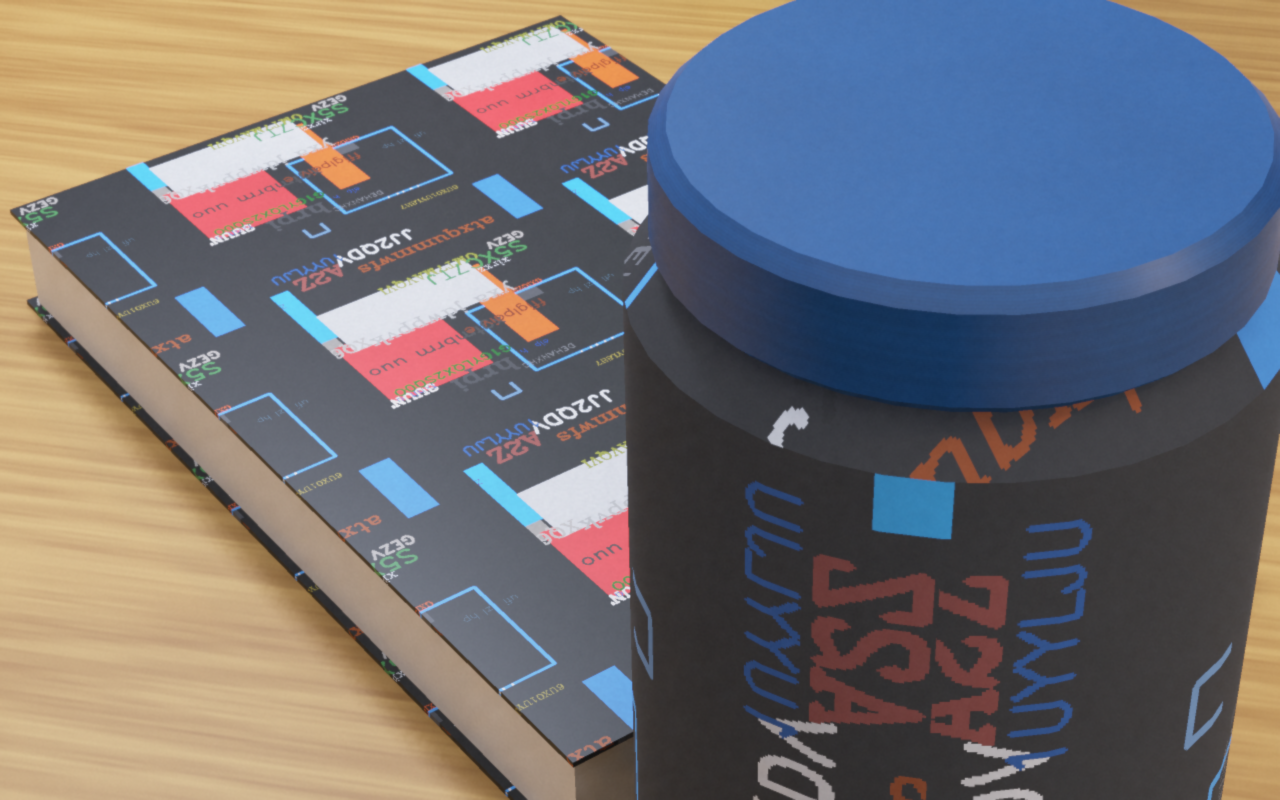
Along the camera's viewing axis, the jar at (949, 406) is 256mm out.
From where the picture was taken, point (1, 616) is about 405mm away.
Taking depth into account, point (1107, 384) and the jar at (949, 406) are 16mm apart.
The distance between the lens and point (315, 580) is 408mm.
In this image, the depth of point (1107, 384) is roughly 257mm.
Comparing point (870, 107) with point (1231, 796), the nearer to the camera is point (870, 107).
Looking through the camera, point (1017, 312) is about 250mm away.
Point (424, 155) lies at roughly 475mm from the camera.
